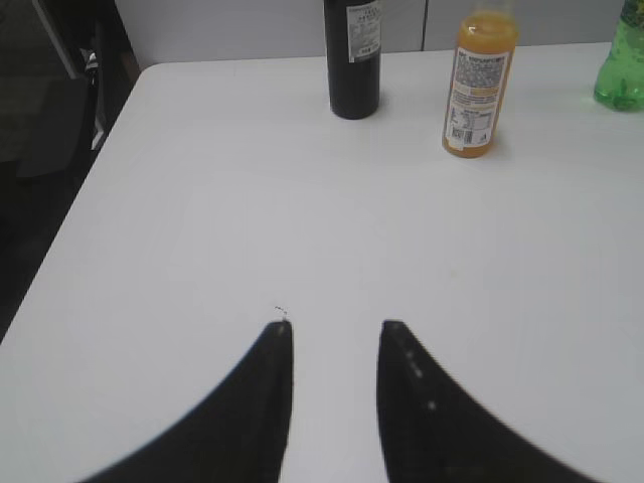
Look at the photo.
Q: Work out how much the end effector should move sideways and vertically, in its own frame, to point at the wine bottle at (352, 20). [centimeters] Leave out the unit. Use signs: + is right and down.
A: 2.2, -9.2
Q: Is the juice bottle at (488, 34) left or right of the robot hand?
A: right
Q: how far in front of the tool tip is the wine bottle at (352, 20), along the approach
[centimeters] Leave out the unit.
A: 42.5
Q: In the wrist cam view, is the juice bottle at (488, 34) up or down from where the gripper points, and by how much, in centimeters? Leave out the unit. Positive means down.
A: -7.8
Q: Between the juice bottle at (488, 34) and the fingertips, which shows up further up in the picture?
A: the juice bottle at (488, 34)
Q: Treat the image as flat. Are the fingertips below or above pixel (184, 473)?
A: above
